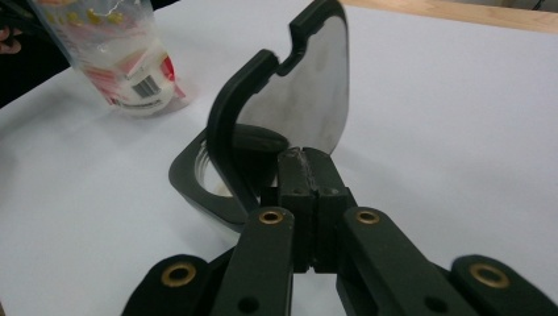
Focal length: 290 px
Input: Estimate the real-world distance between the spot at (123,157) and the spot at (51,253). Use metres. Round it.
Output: 0.11 metres
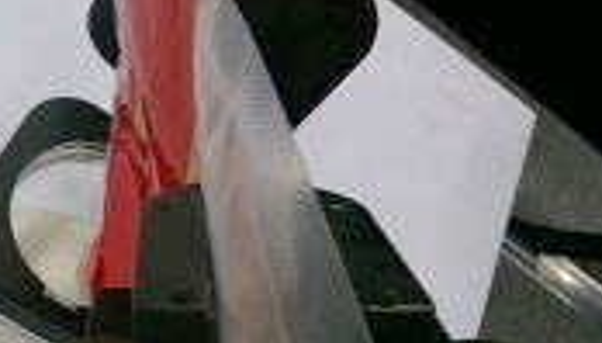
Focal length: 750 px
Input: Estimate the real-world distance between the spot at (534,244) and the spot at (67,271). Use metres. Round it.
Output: 1.40 metres
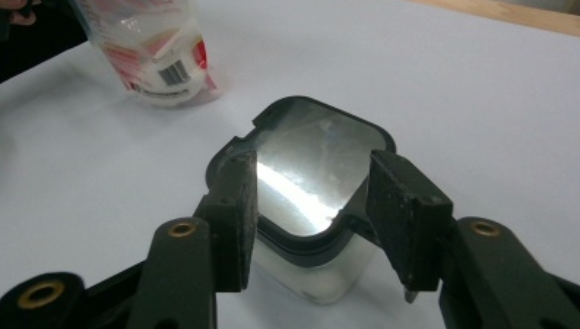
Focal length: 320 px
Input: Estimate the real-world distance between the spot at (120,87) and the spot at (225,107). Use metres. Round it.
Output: 0.15 metres
